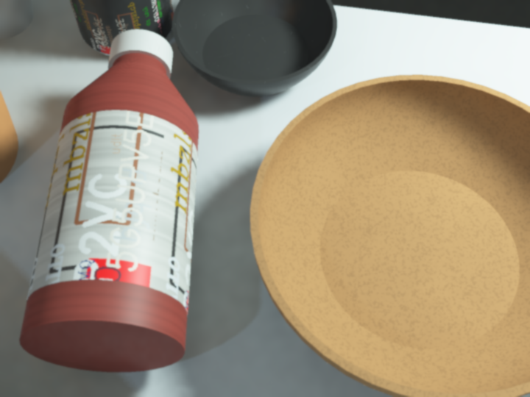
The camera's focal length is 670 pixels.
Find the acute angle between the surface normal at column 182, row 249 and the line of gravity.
~71°
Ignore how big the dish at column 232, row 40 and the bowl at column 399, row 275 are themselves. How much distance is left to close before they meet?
~3.1 cm
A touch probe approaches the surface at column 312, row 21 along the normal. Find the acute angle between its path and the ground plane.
~31°
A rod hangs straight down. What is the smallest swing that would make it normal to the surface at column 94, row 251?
~0°
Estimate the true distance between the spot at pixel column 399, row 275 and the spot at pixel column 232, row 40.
~16.5 cm
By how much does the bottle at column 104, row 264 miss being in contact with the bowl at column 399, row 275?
~2.5 cm
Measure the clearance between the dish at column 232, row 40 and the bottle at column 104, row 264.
~0.6 cm
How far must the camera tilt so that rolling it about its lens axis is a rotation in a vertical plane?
~59°
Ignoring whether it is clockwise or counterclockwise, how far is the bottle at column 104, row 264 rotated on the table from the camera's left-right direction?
~90°
